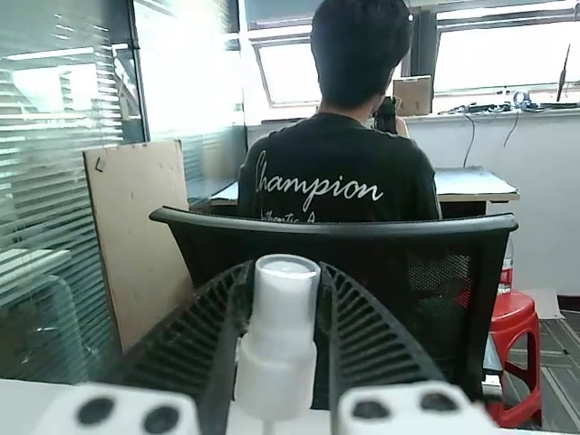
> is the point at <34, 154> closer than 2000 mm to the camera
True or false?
true
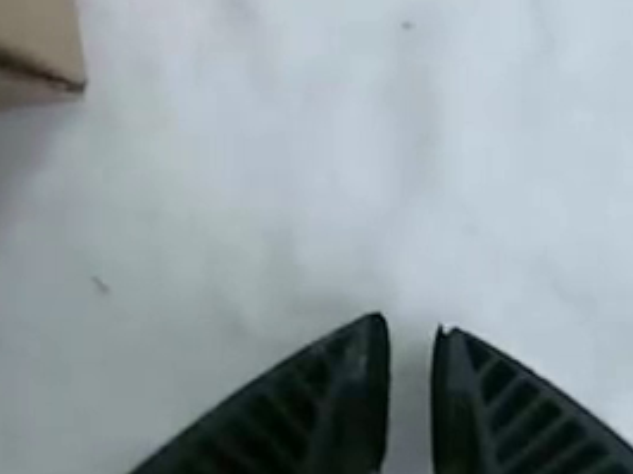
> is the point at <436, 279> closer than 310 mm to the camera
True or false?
true
